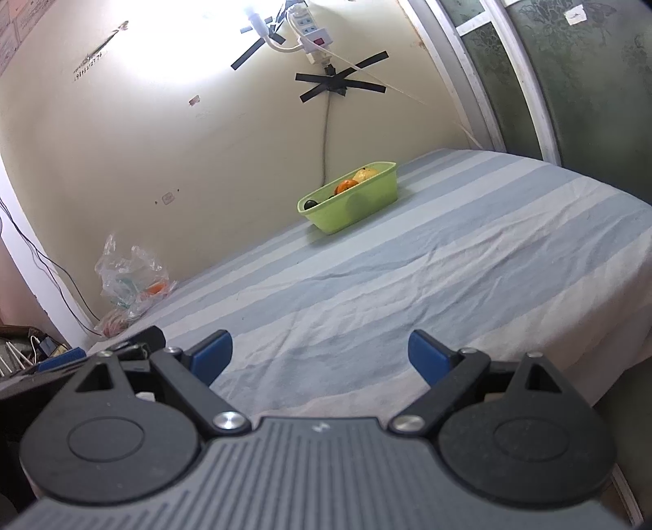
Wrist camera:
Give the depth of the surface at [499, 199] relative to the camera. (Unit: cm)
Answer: 29.3 cm
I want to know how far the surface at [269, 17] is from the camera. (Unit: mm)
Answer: 508 mm
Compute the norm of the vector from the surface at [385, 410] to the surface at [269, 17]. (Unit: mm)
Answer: 745 mm
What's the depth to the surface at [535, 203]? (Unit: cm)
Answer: 25.1 cm
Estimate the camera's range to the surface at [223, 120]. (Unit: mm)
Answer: 624 mm
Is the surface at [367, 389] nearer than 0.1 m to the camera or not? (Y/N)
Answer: N
